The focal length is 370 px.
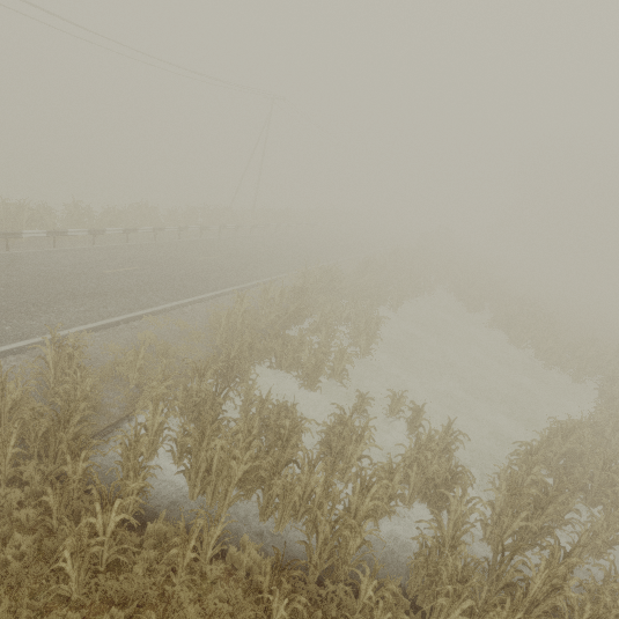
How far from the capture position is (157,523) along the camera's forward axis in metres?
6.22

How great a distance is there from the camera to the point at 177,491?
294 inches

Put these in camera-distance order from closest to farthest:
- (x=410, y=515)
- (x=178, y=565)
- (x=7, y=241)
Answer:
(x=178, y=565), (x=410, y=515), (x=7, y=241)

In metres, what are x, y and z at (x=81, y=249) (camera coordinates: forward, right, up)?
(17.24, -11.11, 2.94)

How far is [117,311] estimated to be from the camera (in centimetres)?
1256

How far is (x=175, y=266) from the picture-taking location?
18051 mm

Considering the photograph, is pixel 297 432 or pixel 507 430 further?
pixel 507 430

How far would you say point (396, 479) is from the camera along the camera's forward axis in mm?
7842

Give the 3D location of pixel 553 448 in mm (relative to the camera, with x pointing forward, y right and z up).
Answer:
(10911, 6780, -3868)

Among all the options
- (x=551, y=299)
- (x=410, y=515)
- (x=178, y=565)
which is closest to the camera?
(x=178, y=565)

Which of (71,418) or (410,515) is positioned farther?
(410,515)

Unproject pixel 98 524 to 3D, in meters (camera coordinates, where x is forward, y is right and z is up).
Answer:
(5.29, -3.10, -3.15)

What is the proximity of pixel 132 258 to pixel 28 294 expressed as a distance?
6.12 meters

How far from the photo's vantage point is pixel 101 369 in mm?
9485

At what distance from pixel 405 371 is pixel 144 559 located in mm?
12663

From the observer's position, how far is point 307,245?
31.1 metres

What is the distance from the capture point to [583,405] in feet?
58.0

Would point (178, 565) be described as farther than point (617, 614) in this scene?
No

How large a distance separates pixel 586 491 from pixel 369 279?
48.3 feet
